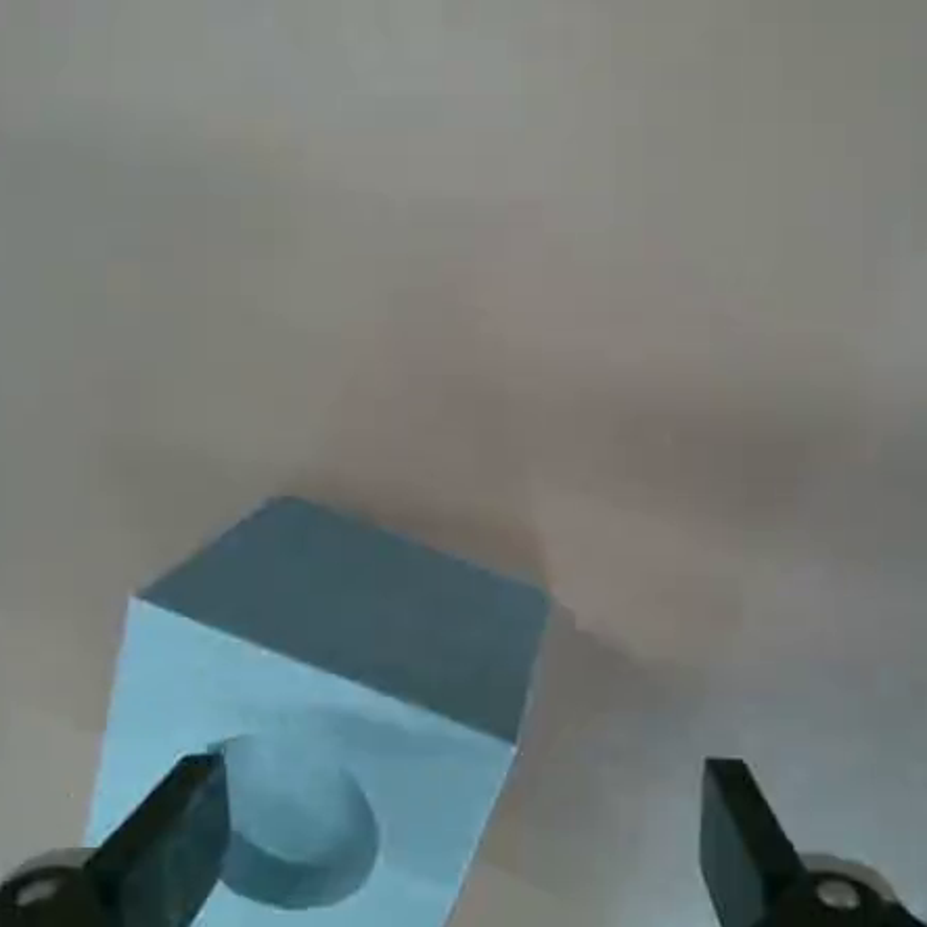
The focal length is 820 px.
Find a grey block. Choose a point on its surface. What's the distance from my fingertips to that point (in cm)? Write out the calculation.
Where the fingertips would meet: pixel (469, 771), depth ≈ 15.6 cm
Grey block: pixel (352, 662), depth ≈ 18.3 cm
Forward = object depth - fingertip depth = 18.3 - 15.6 = 2.7 cm
Right of the fingertips ≈ -2.8 cm
Down from the fingertips ≈ -1.6 cm
Straight-line distance = sqrt(forward^2 + right^2 + down^2) = sqrt(2.7^2 + (-2.8)^2 + (-1.6)^2) = 4.2 cm
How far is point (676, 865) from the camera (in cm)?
26.8
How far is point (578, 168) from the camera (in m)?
0.208
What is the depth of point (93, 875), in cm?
10.5
